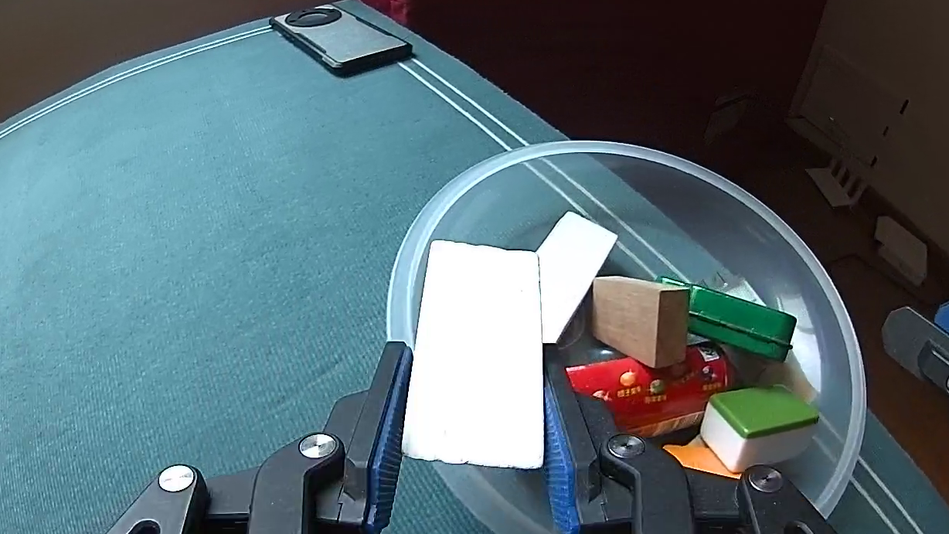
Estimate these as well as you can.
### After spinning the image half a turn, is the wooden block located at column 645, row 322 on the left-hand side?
Yes

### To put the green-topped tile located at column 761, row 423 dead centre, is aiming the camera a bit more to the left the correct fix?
No

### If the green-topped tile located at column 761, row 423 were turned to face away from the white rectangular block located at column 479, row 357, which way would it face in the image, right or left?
Right

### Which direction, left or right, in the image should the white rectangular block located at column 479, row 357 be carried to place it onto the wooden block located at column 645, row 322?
Right

